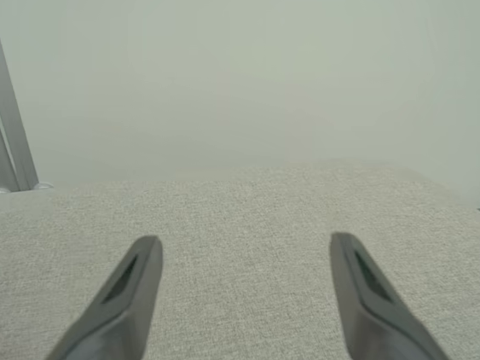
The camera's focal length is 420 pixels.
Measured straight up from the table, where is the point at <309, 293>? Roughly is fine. 0 centimetres
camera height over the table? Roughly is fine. 19 centimetres
